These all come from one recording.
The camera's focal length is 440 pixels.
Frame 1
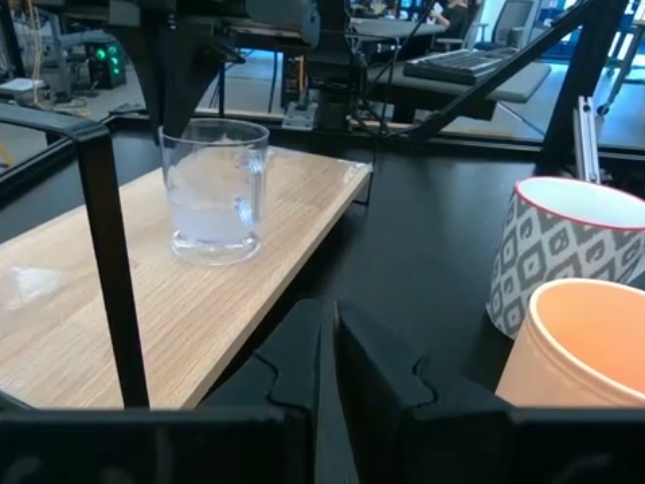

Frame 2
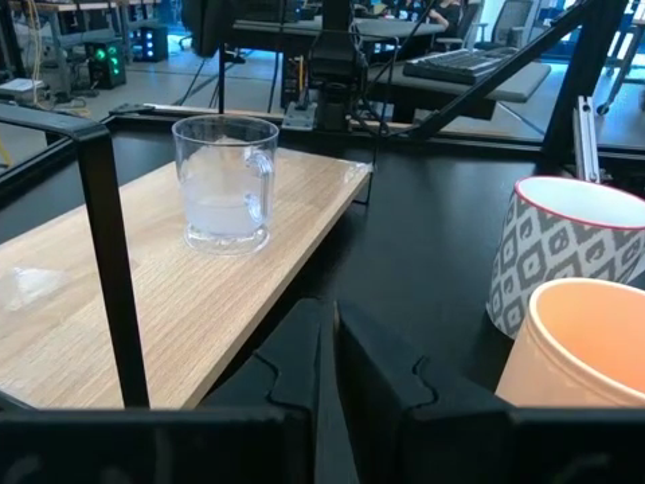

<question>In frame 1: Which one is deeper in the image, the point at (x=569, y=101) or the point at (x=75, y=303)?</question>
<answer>the point at (x=569, y=101)</answer>
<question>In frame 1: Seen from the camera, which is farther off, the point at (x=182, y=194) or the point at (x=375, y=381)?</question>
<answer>the point at (x=182, y=194)</answer>
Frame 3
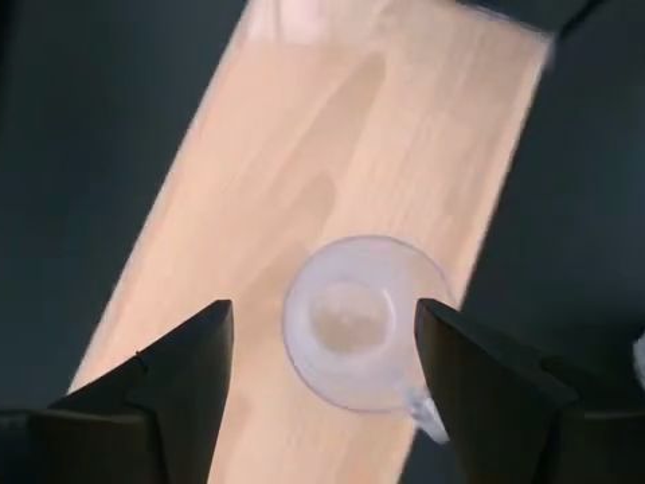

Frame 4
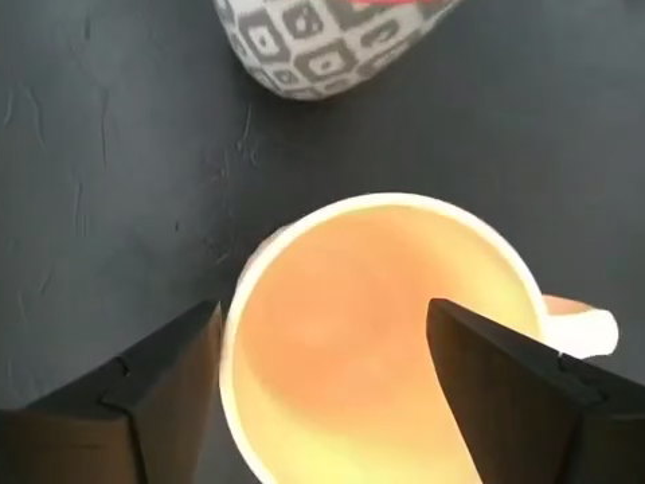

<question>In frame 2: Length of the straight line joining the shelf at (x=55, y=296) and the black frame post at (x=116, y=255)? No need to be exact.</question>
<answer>about 16 centimetres</answer>
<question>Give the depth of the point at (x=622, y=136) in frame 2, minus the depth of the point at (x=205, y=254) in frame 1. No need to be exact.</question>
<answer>305 centimetres</answer>
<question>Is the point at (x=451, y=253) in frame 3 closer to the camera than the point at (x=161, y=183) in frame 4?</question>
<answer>no</answer>
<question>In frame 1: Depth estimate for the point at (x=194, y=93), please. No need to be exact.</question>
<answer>about 28 centimetres</answer>
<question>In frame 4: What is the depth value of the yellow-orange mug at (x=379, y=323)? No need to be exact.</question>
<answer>about 18 centimetres</answer>
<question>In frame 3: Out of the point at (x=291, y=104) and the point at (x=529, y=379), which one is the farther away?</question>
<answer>the point at (x=291, y=104)</answer>
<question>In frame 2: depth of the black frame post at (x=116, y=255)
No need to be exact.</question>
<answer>about 12 centimetres</answer>
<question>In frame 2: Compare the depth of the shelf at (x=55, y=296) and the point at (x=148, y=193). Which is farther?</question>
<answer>the point at (x=148, y=193)</answer>
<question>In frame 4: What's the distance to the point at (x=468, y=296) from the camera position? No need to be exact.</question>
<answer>about 14 centimetres</answer>
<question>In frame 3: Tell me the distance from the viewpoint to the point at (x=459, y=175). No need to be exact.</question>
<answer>about 28 centimetres</answer>
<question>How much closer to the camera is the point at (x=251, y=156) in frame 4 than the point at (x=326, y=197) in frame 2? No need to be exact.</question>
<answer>22 centimetres</answer>
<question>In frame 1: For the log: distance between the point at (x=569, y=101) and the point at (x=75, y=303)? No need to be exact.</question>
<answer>about 73 centimetres</answer>
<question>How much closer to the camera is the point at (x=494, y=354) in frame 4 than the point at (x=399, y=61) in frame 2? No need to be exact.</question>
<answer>98 centimetres</answer>
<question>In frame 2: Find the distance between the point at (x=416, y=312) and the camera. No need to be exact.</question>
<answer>about 35 centimetres</answer>
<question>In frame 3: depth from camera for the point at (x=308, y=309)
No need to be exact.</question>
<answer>about 26 centimetres</answer>
